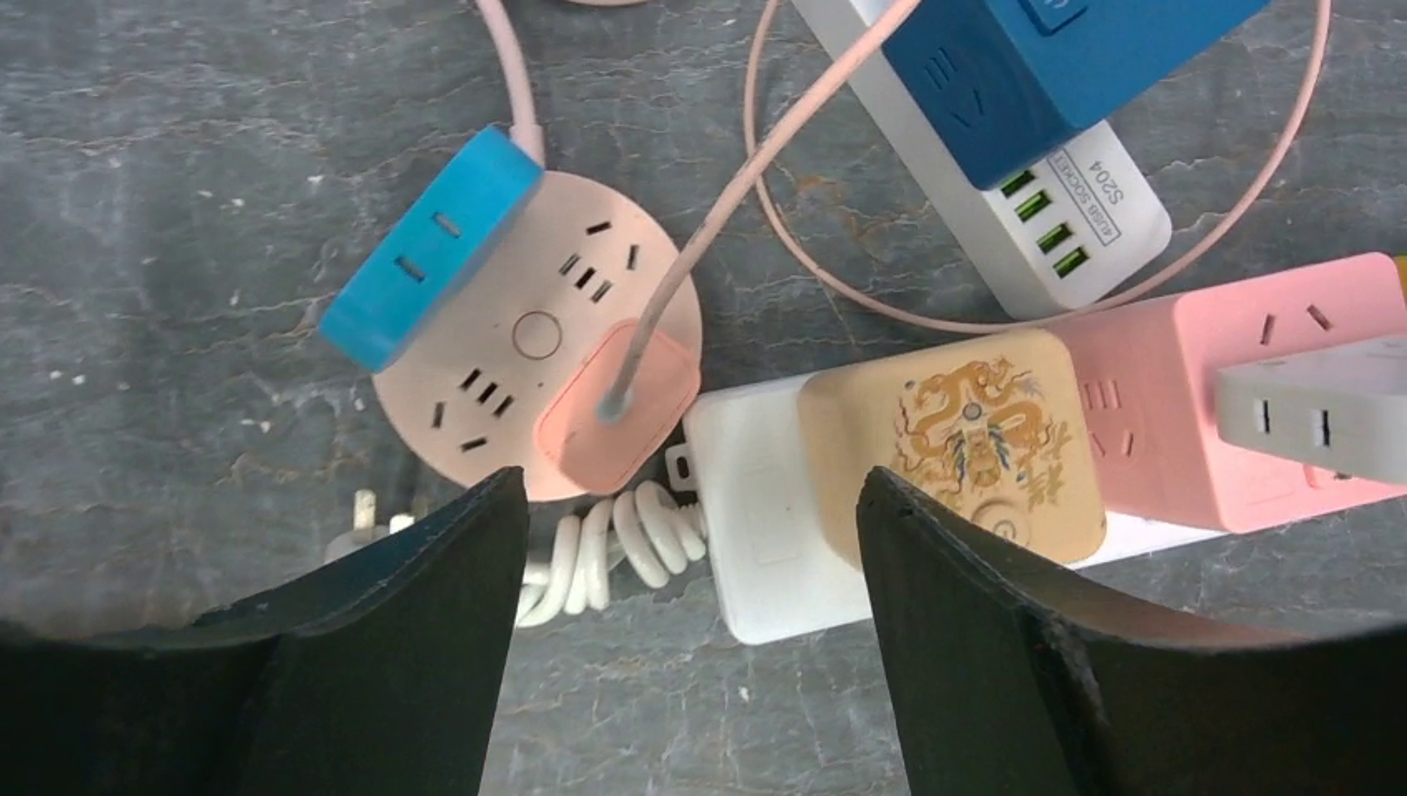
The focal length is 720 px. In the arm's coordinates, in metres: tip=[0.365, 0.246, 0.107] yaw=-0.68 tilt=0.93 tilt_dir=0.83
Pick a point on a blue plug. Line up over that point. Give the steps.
Blue plug: pixel (432, 252)
Spot straight below the gripper: (673, 460)
Gap right in the picture ≈ -0.057 m
Gap up in the picture ≈ 0.049 m
Picture right, in the arm's axes = (cos(yaw), sin(yaw)) = (cos(-0.68), sin(-0.68)) = (0.778, -0.629)
Picture up, in the arm's axes = (-sin(yaw), cos(yaw)) = (0.629, 0.778)
Move = gap right × picture right + gap up × picture up = -0.057 × (0.778, -0.629) + 0.049 × (0.629, 0.778) = (-0.014, 0.074) m
Target = tip + move = (0.365, 0.246) + (-0.014, 0.074) = (0.351, 0.320) m
Length of the move = √((-0.014)² + 0.074²) = 0.075 m
Lined up before moving (within 0.02 m)? 0.075 ≥ 0.02, so no
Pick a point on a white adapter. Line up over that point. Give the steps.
White adapter: pixel (1057, 232)
Spot straight below the gripper: (673, 460)
Gap right in the picture ≈ 0.123 m
Gap up in the picture ≈ 0.074 m
Picture right, in the arm's axes = (cos(yaw), sin(yaw)) = (cos(-0.68), sin(-0.68)) = (0.778, -0.629)
Picture up, in the arm's axes = (-sin(yaw), cos(yaw)) = (0.629, 0.778)
Move = gap right × picture right + gap up × picture up = 0.123 × (0.778, -0.629) + 0.074 × (0.629, 0.778) = (0.142, -0.020) m
Target = tip + move = (0.365, 0.246) + (0.142, -0.020) = (0.507, 0.226) m
Length of the move = √(0.142² + (-0.020)²) = 0.143 m
Lined up before moving (within 0.02 m)? 0.143 ≥ 0.02, so no
